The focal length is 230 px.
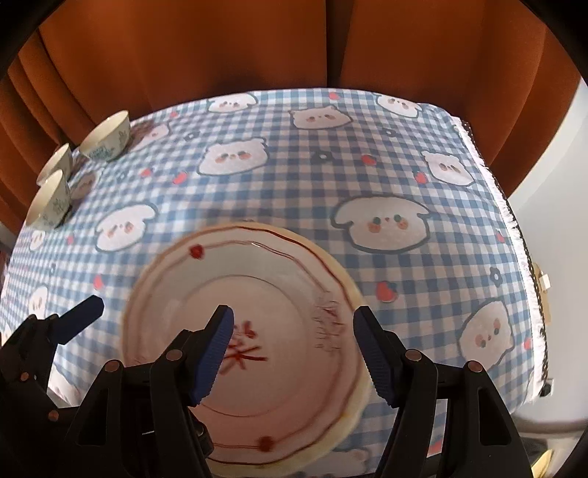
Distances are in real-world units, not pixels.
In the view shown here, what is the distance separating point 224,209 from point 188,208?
49mm

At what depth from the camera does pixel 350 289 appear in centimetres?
15.4

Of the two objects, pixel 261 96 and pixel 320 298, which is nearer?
pixel 320 298

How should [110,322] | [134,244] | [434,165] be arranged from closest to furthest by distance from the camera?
[110,322] < [134,244] < [434,165]

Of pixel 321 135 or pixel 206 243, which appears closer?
pixel 206 243

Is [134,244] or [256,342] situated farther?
[134,244]

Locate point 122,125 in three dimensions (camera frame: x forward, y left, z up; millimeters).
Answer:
(278, 311, 234)

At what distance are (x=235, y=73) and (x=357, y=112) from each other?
0.258 meters

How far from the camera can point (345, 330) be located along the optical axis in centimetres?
14.2

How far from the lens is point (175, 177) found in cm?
28.4

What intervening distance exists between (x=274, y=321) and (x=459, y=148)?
0.450m

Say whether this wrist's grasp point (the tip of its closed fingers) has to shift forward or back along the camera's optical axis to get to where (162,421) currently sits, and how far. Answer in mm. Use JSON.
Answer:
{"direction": "back", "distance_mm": 86}

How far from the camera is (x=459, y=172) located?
11.15 inches

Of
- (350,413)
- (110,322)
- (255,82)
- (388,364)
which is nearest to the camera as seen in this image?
(388,364)

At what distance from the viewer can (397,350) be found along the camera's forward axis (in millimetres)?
76

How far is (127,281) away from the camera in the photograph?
21.4cm

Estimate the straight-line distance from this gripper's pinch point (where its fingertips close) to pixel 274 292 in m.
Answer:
0.050

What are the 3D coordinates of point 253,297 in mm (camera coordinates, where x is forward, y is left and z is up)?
(176, 31, -36)

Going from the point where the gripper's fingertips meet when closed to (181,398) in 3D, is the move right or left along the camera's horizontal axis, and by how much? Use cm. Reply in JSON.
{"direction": "left", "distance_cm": 3.8}

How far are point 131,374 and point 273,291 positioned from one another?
0.125 m

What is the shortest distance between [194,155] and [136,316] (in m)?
0.258

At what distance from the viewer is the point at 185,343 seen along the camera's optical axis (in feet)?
0.274

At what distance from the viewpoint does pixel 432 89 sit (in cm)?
33.7

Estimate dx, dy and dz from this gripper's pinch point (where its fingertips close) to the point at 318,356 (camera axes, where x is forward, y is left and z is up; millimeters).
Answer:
(18, -18, -36)

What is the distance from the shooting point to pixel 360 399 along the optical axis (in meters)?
0.120

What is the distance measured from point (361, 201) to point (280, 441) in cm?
24.8

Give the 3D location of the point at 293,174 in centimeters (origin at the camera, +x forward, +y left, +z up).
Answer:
(27.5, -0.1, 9.8)
